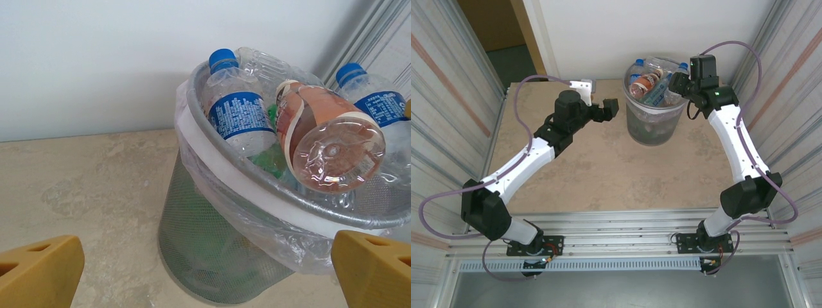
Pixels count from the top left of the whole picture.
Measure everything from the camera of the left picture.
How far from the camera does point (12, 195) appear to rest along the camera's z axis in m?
0.40

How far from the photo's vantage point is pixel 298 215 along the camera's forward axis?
0.18 meters

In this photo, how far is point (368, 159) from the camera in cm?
16.0

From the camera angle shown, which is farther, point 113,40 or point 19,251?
point 113,40

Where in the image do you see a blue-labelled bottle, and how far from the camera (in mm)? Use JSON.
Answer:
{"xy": [239, 115], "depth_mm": 219}

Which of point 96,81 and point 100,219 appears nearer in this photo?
point 100,219

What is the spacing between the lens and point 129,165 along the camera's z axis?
51.9 cm

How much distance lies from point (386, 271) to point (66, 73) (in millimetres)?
523

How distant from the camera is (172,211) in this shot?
1.075 ft

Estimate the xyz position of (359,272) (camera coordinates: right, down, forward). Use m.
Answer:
(0.049, 0.037, 0.077)

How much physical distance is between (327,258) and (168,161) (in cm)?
40.5

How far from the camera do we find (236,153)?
0.619 feet

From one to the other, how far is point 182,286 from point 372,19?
730mm

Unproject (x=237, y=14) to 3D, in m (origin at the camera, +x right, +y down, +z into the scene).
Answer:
(0.072, -0.291, 0.522)

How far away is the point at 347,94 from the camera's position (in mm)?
279

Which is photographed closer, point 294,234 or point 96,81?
point 294,234

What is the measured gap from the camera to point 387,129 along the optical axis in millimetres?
237

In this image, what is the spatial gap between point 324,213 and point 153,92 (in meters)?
0.47

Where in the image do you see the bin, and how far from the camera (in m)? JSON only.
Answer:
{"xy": [218, 257], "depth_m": 0.275}
